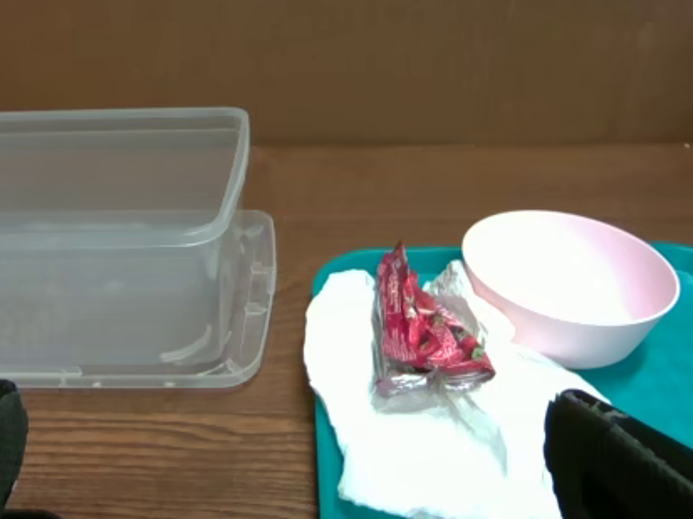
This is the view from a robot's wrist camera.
Describe the move, relative to the hand, that would put the fingertips at the white napkin at pixel <445, 461>. right by 7.4 cm, down by 14.2 cm, forward by 10.8 cm
How far off are the gripper fingertips from the red snack wrapper at pixel <430, 353>? roughly 21.9 cm
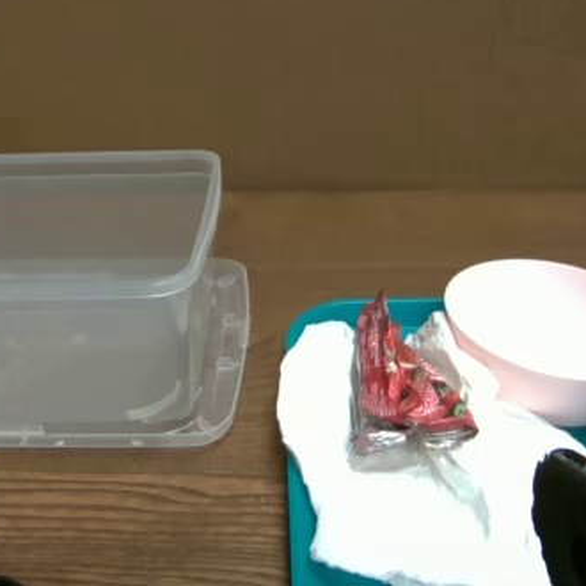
Describe the move, relative to the hand, that would put the fingertips at the white napkin at pixel <428, 524>. right by 7.4 cm, down by 14.2 cm, forward by 10.8 cm
How far off are the gripper fingertips from the red snack wrapper at pixel <409, 409>? roughly 22.1 cm
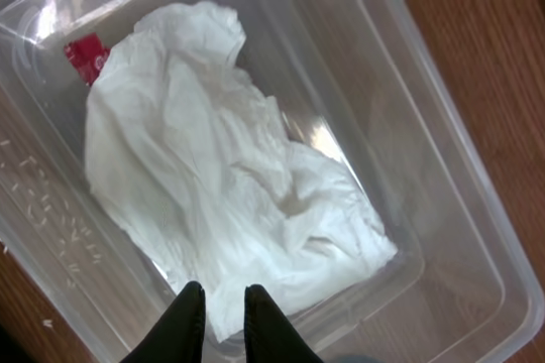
Describe the move, relative to the hand, that would put the fingertips at the red snack wrapper at pixel <87, 53>. left by 7.6 cm, up by 5.7 cm, forward by 12.2 cm
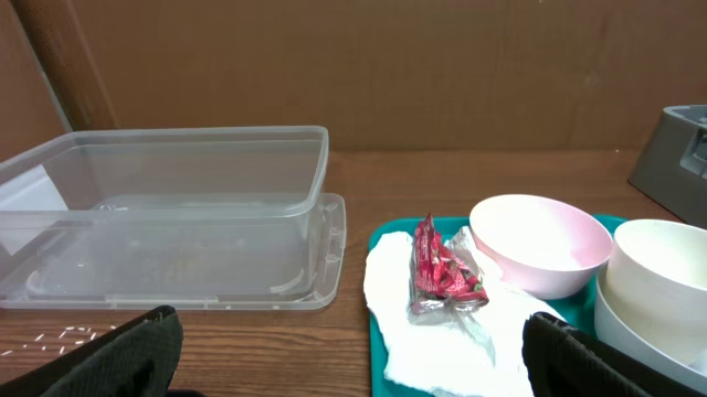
Describe the move, relative to the hand, that would put the fingertips at the white napkin at pixel <443, 364>. right by 6.2 cm, down by 14.0 cm, forward by 10.2 cm
